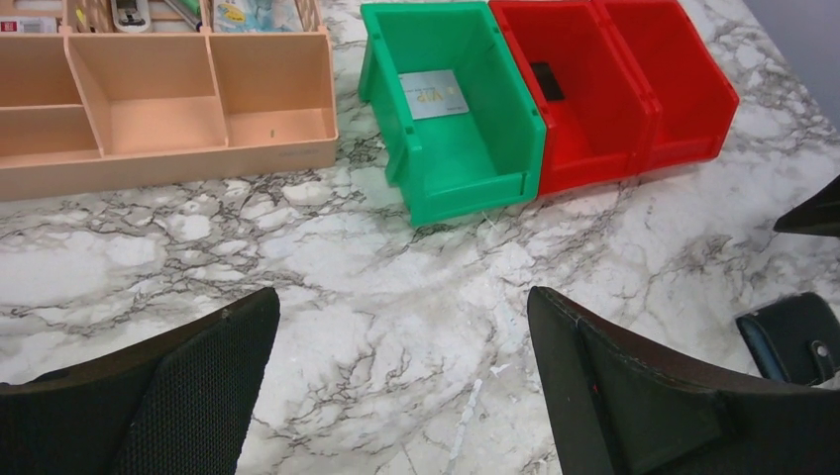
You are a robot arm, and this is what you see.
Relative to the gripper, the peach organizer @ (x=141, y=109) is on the left.
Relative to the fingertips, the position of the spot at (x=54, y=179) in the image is higher.
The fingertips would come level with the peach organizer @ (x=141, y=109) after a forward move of 208 mm.
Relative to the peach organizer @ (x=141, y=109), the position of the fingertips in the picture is lower.
